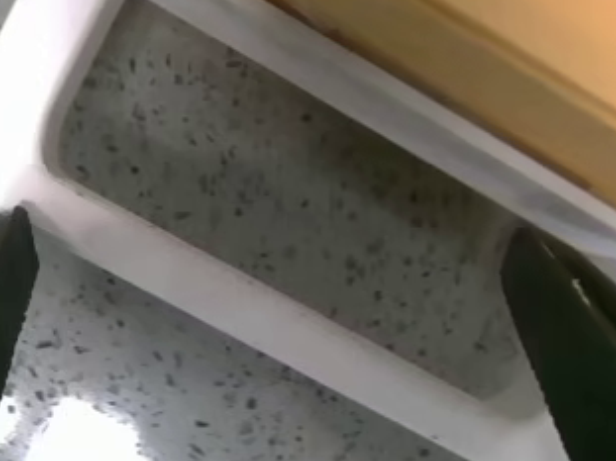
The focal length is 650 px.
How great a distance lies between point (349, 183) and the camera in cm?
17.2

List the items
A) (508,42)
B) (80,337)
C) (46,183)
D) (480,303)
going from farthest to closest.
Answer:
(480,303) > (80,337) > (46,183) > (508,42)

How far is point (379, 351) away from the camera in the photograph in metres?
0.134

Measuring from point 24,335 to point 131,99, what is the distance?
6.6 centimetres

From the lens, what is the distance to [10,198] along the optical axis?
0.377 feet

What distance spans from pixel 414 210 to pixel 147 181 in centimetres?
7.1

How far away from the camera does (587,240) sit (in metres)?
0.142

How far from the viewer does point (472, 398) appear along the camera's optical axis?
0.138 m

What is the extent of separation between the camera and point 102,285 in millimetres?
159

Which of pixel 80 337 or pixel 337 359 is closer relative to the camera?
pixel 337 359

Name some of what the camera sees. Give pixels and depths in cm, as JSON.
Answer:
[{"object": "handle", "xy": [246, 287], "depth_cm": 12.5}]

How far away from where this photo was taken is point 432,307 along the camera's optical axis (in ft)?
0.586

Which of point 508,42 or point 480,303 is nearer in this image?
point 508,42

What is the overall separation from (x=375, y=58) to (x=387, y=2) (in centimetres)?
1.8

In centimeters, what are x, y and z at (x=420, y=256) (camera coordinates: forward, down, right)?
(17.7, 0.7, 2.9)

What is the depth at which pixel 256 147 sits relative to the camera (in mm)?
167

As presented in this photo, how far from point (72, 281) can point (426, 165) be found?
0.097 m

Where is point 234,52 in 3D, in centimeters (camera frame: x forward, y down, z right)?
(16.5, -4.5, -1.9)
